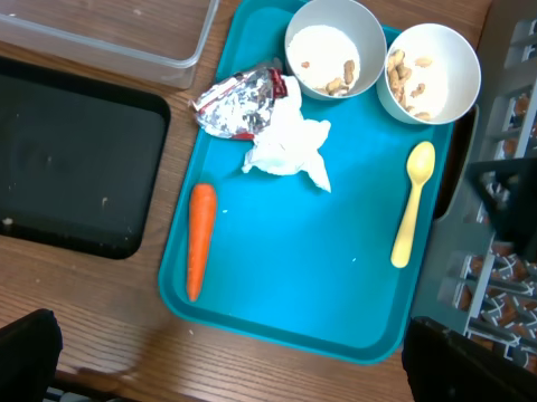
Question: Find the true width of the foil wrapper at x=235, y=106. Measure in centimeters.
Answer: approximately 6.8 cm

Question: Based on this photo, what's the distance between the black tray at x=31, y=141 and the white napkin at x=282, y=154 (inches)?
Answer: approximately 11.4 in

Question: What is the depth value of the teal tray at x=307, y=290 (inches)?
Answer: approximately 17.4 in

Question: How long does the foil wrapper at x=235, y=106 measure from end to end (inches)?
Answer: approximately 4.1 in

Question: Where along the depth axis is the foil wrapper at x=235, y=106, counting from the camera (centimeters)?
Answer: approximately 41.3 cm

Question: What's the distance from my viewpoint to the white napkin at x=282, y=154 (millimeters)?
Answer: approximately 415 mm

